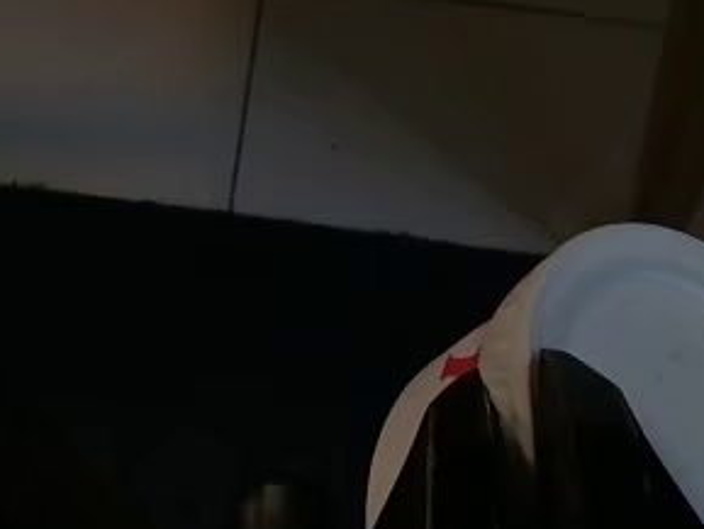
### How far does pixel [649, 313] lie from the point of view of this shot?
Somewhere near 14.4 centimeters.

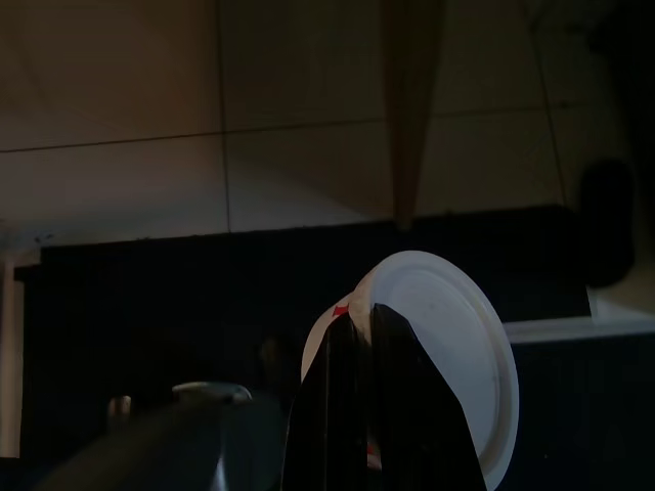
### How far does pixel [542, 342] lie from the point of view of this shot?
Somewhere near 66.2 centimeters.

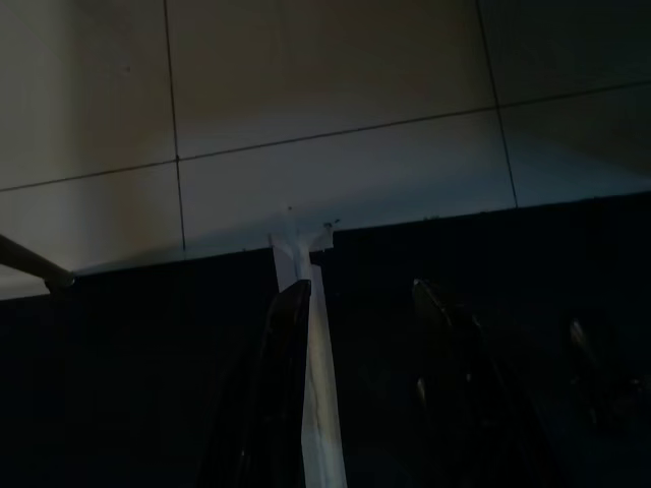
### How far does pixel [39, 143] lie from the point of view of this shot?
Somewhere near 80.7 centimeters.

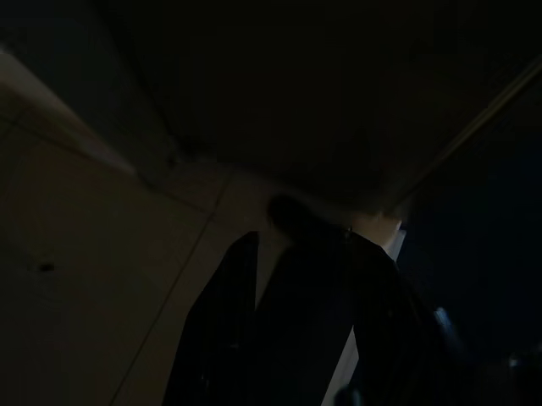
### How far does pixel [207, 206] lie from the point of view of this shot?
Somewhere near 78.3 centimeters.

